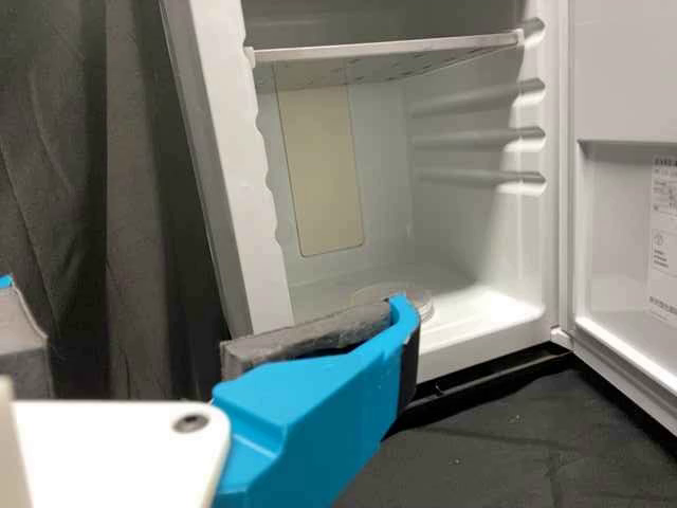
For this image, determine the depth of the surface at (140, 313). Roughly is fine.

It's about 75 centimetres away.

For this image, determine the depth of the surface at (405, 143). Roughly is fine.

It's about 62 centimetres away.

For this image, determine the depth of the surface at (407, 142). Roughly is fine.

It's about 62 centimetres away.

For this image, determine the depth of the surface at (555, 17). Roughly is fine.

It's about 38 centimetres away.

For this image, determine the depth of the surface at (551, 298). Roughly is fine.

It's about 44 centimetres away.

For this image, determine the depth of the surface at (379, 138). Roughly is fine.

It's about 61 centimetres away.

